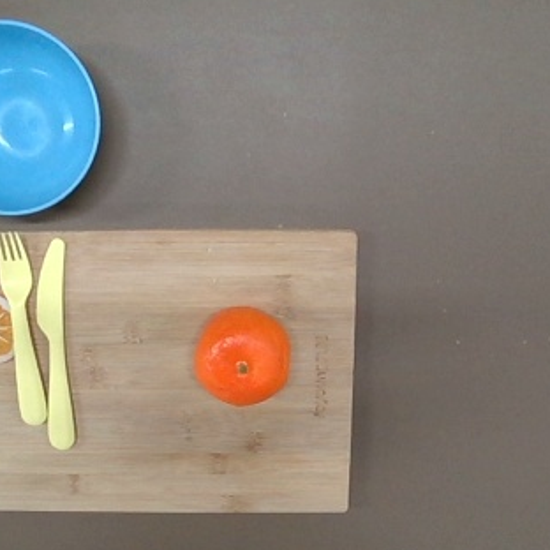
1. Let's figure out how wide the orange located at (242, 362) is. Tell me briefly.
Something like 6.8 cm.
2. Which of the cutting board located at (159, 445) and the orange located at (242, 362) is at the greater distance from the camera? Tell me briefly.
The farther one is the cutting board.
3. how far is it the orange located at (242, 362) to the cutting board located at (159, 445)
Tell me briefly.
Estimated: 12.6 cm.
